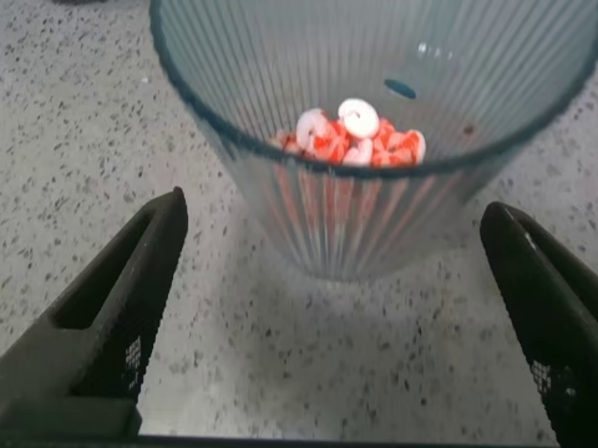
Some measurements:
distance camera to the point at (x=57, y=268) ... 0.173m
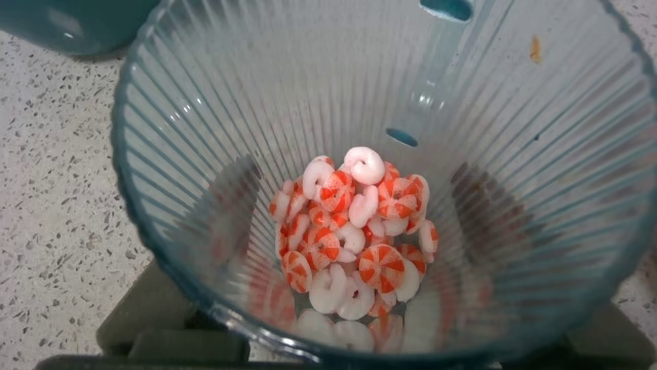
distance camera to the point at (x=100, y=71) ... 0.194m
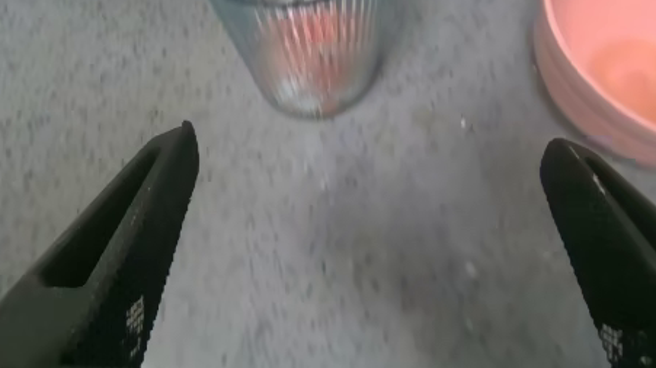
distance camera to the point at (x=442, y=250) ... 0.240m
